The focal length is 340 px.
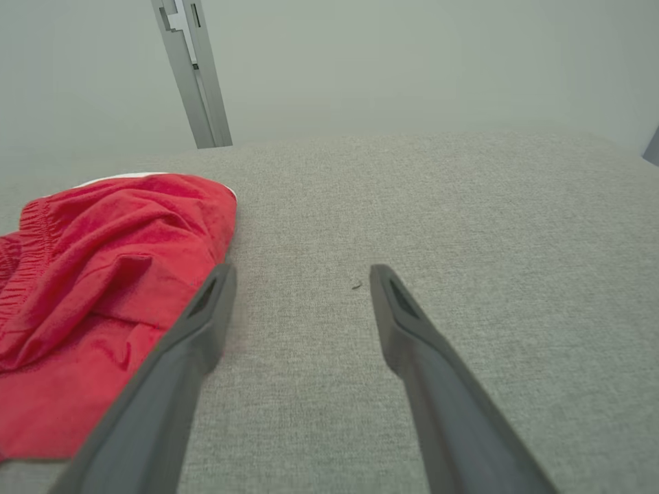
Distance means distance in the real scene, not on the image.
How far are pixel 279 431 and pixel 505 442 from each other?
115 millimetres

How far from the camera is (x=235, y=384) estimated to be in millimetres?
163

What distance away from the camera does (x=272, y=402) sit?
158 millimetres

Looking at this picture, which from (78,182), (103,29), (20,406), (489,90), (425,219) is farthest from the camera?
(489,90)

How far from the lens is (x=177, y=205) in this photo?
0.629ft

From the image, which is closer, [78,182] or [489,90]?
[78,182]

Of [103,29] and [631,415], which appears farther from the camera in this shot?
[103,29]

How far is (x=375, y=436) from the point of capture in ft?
0.49

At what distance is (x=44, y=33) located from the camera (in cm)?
52.0

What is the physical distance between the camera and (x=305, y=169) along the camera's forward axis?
0.32 meters

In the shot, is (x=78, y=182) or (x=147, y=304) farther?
(x=78, y=182)

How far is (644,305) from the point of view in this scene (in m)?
0.20

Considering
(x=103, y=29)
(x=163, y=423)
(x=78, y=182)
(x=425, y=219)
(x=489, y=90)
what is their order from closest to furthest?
1. (x=163, y=423)
2. (x=425, y=219)
3. (x=78, y=182)
4. (x=103, y=29)
5. (x=489, y=90)

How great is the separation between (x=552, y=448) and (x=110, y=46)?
759 mm

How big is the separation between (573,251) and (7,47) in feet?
2.83

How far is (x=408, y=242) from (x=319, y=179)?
0.11m

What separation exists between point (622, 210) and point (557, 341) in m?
0.14

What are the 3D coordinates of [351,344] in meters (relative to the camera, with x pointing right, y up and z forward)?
(0.011, -0.051, 0.180)

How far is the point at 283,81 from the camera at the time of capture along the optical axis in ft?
2.04

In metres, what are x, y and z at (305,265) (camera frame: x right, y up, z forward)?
(-0.016, -0.012, 0.221)

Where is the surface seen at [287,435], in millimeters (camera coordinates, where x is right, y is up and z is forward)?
(-18, -83, 148)

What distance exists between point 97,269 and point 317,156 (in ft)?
0.79

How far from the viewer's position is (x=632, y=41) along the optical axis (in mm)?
645
